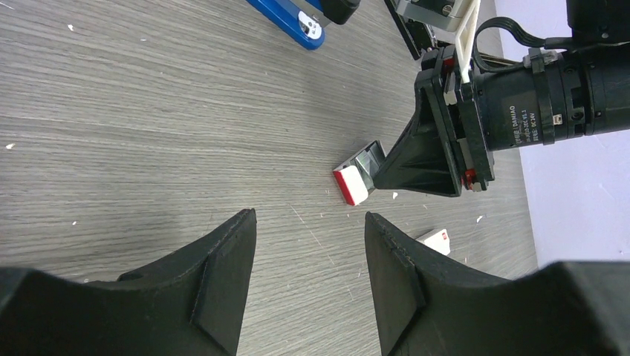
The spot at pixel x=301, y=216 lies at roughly 26.4 cm from the camera.
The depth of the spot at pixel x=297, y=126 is 27.7 cm.
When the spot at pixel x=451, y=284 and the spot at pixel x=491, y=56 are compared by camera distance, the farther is the spot at pixel x=491, y=56.
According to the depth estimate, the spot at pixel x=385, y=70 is 38.4 cm from the camera.
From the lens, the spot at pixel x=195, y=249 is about 9.6 cm away.
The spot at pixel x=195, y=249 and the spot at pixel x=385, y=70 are 34.8 cm apart.
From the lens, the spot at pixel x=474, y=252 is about 47.6 cm away.
